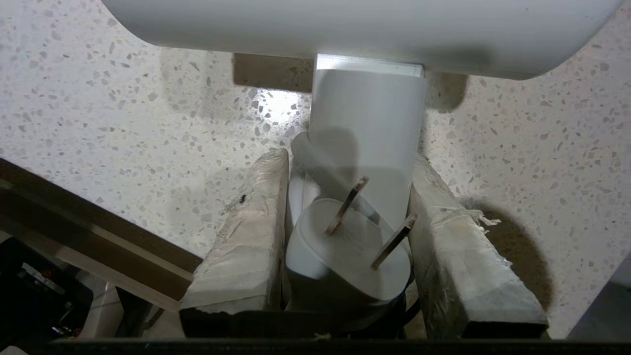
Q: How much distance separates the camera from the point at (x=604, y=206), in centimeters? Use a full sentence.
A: Seen from the camera, the point at (x=604, y=206) lies at a depth of 18.9 centimeters.
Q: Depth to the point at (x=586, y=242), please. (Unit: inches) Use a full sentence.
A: In this image, the depth of the point at (x=586, y=242) is roughly 7.6 inches.
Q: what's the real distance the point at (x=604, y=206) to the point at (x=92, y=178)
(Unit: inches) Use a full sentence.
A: The point at (x=92, y=178) lies at a distance from the point at (x=604, y=206) of about 12.0 inches.
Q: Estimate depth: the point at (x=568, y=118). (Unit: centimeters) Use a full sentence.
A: The point at (x=568, y=118) is at a depth of 18.1 centimeters.
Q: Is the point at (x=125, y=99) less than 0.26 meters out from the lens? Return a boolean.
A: True
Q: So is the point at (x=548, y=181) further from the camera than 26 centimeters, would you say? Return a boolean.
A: False
